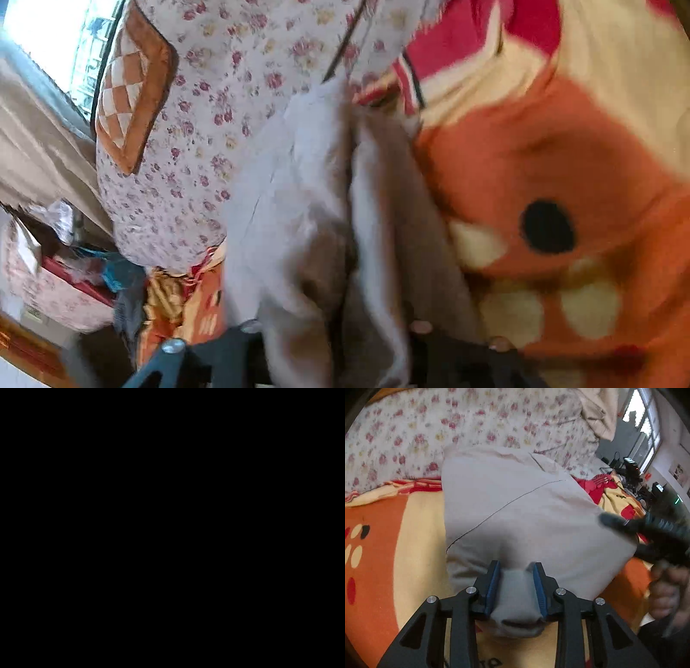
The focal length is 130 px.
Q1. Estimate, in the real 3D scene, the distance from the beige garment at column 518, row 509 to point column 518, row 613.
(a) 108 mm
(b) 29 mm
(c) 70 mm
(d) 45 mm
A1. a

Q2. Estimate, in the real 3D scene, the distance from point column 552, row 638 to point column 468, row 537.
(a) 137 mm
(b) 432 mm
(c) 768 mm
(d) 243 mm
A2. a

Q3. Estimate, in the real 3D scene, the distance from point column 601, row 500 to point column 485, row 498.
(a) 174 mm
(b) 357 mm
A3. b

Q4. Estimate, in the real 3D scene, the distance from point column 578, row 523 to point column 456, row 432.
(a) 137 mm
(b) 219 mm
(c) 350 mm
(d) 86 mm
A4. c

Q5. For this image, determine the depth of the beige garment at column 518, row 509.
(a) 87 mm
(b) 149 mm
(c) 256 mm
A5. b

